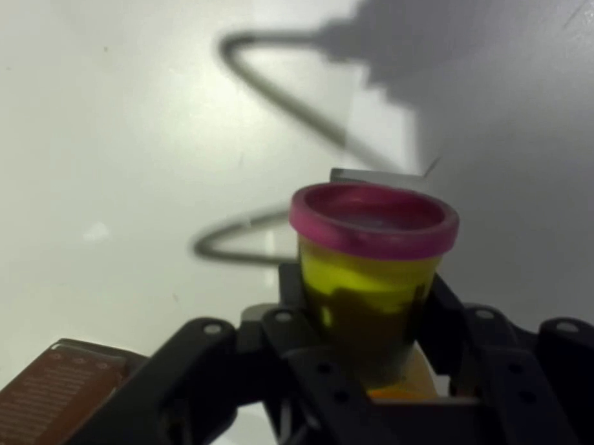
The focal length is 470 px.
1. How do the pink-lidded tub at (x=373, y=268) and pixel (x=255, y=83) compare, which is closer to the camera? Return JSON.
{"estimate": "pink-lidded tub at (x=373, y=268)"}
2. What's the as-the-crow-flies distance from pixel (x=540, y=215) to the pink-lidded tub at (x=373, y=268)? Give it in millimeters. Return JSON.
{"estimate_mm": 94}
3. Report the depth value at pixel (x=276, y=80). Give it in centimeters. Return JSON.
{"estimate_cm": 18}
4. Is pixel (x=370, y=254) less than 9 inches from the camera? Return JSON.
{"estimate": true}
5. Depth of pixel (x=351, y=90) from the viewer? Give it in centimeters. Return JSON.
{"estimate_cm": 18}
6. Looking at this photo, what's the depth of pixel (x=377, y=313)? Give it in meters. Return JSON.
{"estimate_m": 0.13}
